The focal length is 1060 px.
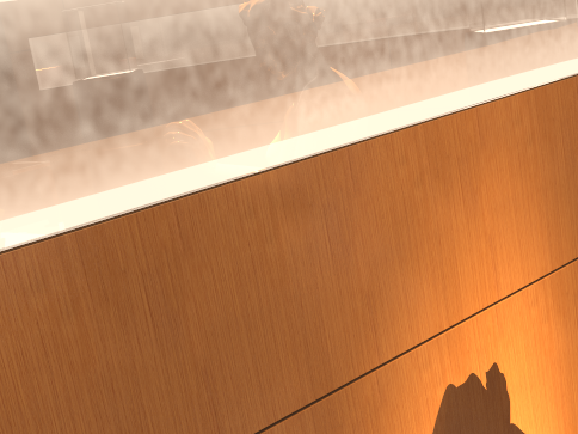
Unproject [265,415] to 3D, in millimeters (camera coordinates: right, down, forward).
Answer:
(-48, 409, 2166)

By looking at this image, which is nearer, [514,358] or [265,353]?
[265,353]

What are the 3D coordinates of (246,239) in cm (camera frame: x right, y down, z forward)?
(-8, 5, 212)

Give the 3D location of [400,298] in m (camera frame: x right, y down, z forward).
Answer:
(0.26, 0.19, 2.47)

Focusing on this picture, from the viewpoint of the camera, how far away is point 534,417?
2.91 m

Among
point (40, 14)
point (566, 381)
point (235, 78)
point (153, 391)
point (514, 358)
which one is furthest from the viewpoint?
point (566, 381)

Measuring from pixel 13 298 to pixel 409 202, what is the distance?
3.46ft

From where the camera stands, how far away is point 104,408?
6.17 feet

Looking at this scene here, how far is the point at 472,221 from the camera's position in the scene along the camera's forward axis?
8.77 ft

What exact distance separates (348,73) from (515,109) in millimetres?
660

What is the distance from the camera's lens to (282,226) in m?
2.19

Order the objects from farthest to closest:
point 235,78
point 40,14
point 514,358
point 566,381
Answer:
point 566,381
point 514,358
point 235,78
point 40,14

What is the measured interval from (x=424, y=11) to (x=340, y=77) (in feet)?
1.12

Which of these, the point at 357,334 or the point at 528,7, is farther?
the point at 528,7

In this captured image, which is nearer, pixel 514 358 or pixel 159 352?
pixel 159 352

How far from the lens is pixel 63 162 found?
1.82 metres

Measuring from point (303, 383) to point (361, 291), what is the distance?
26 cm

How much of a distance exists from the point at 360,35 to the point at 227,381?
823 mm

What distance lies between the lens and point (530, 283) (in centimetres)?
289

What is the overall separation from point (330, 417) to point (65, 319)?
0.73 metres

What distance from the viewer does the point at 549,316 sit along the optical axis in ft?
9.69

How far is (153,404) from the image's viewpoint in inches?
77.1

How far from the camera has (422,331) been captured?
99.8 inches
